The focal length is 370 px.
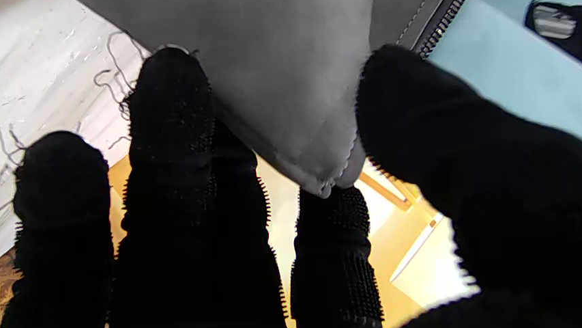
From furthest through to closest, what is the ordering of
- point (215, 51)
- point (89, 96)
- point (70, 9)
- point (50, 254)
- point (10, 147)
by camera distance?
point (89, 96) → point (10, 147) → point (70, 9) → point (215, 51) → point (50, 254)

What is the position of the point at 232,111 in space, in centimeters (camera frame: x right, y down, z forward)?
(-1.8, -1.6, 11.1)

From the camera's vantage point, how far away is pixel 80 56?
9.39 inches

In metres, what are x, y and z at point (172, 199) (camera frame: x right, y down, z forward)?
(-0.027, 0.008, 0.083)

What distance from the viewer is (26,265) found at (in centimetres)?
8.3

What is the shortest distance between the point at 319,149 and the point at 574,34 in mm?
120

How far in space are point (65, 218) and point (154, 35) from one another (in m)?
0.060

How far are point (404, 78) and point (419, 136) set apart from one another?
1.3 centimetres

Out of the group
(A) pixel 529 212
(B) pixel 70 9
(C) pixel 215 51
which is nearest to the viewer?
(A) pixel 529 212

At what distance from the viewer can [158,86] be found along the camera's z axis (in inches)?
3.04

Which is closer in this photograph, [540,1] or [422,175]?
[422,175]

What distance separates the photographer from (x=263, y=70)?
11.0 cm

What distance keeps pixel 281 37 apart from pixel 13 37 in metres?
0.164

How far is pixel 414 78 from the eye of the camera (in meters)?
0.078

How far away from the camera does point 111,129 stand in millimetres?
398

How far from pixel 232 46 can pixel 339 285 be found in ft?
0.259

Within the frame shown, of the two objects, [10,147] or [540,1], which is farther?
[10,147]

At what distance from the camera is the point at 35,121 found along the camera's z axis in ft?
0.854

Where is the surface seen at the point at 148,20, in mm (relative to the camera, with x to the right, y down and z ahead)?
(-44, -45, 108)

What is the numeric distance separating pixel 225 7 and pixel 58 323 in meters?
0.095

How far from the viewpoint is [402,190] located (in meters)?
0.624

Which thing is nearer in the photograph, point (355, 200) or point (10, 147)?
point (355, 200)

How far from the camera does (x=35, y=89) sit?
22.9 centimetres
